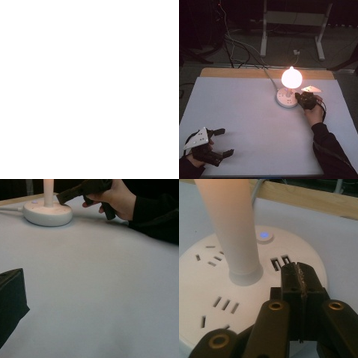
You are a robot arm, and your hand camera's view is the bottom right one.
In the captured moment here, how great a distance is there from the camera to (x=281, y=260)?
13.4 centimetres

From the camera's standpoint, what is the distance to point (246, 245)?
3.92 inches

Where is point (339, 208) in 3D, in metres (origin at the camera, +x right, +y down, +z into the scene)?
(0.111, -0.093, 0.269)

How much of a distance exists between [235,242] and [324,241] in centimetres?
12.5

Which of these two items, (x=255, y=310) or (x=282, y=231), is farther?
(x=282, y=231)

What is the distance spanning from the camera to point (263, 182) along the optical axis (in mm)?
336

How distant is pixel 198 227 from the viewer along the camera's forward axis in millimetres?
219

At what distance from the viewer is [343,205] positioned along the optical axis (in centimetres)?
27.5

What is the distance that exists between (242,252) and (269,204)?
16.4cm

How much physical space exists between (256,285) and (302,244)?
5.4 cm

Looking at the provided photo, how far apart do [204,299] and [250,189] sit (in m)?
0.262

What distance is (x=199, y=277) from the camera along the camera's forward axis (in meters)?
0.128

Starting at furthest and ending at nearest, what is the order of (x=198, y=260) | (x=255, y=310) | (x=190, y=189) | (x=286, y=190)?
(x=286, y=190)
(x=190, y=189)
(x=198, y=260)
(x=255, y=310)

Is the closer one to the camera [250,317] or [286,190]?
[250,317]

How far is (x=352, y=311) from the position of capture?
0.067 metres

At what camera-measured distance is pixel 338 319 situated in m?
0.062

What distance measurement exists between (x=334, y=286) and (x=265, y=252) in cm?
6.7

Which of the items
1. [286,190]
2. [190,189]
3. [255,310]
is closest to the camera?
[255,310]

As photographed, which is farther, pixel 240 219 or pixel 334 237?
pixel 334 237

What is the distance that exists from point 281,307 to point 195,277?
0.082 m

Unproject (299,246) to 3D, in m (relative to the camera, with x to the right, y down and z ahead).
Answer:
(0.026, -0.018, 0.145)

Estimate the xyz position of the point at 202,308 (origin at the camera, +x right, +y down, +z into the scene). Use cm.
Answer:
(-4.1, 2.5, 11.2)

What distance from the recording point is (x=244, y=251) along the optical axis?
0.102 m
